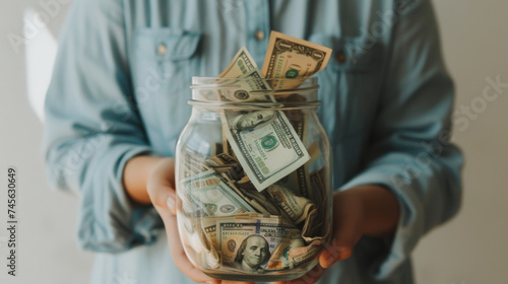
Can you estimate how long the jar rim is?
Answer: 3.9 inches
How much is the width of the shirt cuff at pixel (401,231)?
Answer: 2.7 inches
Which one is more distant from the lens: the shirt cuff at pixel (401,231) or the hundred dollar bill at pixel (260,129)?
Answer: the shirt cuff
